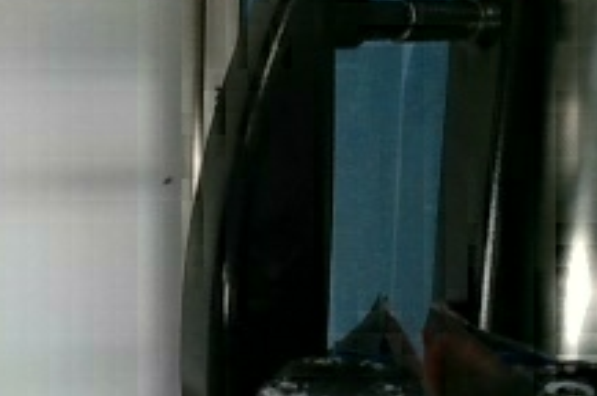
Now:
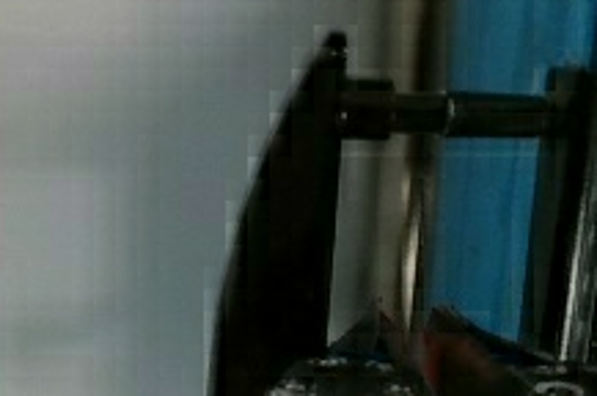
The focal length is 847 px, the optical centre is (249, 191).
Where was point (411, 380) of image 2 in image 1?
on the gripper
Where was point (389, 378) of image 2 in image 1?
on the gripper
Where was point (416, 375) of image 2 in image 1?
on the gripper
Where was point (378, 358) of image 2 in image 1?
on the gripper
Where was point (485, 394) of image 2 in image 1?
on the gripper
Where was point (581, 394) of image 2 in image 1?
on the gripper
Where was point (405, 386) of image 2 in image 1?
on the gripper
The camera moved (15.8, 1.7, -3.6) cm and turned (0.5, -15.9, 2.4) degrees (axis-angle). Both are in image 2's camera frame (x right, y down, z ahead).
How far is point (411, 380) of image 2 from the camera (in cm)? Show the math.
Match in image 1: it moves with the camera, so can't triangulate
Estimated depth ≈ 12.8 cm
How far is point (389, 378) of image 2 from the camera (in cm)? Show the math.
Match in image 1: it moves with the camera, so can't triangulate
Estimated depth ≈ 13.3 cm
